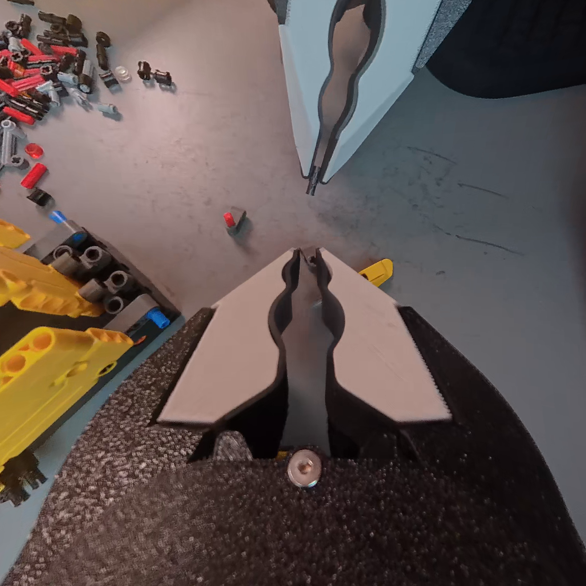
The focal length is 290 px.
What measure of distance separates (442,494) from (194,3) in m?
0.302

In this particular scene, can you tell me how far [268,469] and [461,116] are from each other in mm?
240

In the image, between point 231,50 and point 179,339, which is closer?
point 179,339

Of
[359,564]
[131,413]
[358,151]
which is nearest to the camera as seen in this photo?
[359,564]

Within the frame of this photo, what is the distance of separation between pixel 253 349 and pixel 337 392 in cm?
2.6

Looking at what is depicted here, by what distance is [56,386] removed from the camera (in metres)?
0.102

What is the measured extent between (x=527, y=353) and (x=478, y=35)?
20.8 centimetres

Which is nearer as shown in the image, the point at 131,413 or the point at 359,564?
the point at 359,564

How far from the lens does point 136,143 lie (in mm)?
182

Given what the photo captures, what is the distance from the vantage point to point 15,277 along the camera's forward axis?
0.096 meters

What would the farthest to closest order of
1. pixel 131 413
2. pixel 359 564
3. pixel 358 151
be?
pixel 358 151, pixel 131 413, pixel 359 564

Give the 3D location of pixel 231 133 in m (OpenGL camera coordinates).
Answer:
(-0.038, 0.101, -0.185)

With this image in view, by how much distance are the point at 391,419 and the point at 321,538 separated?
0.088 feet

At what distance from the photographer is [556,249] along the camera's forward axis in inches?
6.77

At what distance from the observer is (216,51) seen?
19.8cm

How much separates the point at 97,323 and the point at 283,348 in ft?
0.315

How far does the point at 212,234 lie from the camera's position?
17.1 centimetres

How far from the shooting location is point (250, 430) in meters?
0.070

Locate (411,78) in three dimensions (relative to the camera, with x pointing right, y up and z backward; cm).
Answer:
(5.5, 9.9, -12.9)

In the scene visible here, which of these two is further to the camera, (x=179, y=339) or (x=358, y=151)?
(x=358, y=151)

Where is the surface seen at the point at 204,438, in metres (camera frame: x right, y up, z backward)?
(-0.018, -0.030, -0.063)

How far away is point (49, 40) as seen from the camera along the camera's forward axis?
190mm

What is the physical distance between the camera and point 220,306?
9.9 centimetres
